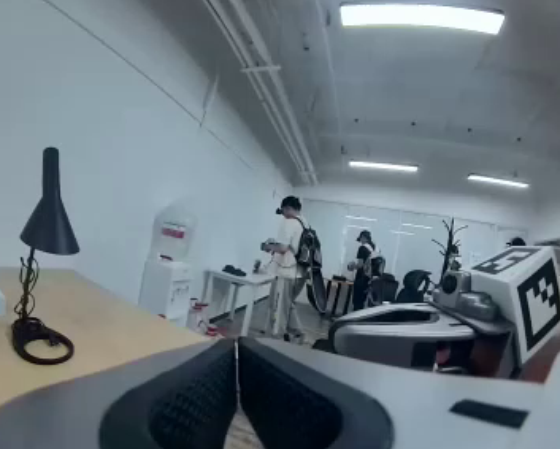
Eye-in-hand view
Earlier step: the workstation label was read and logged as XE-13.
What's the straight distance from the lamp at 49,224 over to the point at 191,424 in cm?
56 cm.
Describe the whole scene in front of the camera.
A pair of dark gripper fingers sits at the bottom of the view, with a light wood-coloured table and a black lamp on the left. Further back in a white room, two people wearing backpacks stand near a white table. Long bright lights hang from the ceiling, and a device with black-and-white markers is on the right.
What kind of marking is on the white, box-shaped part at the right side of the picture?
Black-and-white square marker patterns
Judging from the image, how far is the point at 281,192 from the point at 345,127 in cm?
187 cm.
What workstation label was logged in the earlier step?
The workstation label was logged as XE-13.
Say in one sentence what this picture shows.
It shows a wide-angle gripper view of a bright indoor workspace with a table, some equipment and people standing in the background.
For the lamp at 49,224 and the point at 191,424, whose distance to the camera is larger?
The lamp at 49,224.
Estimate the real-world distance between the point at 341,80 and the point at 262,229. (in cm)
272 cm.
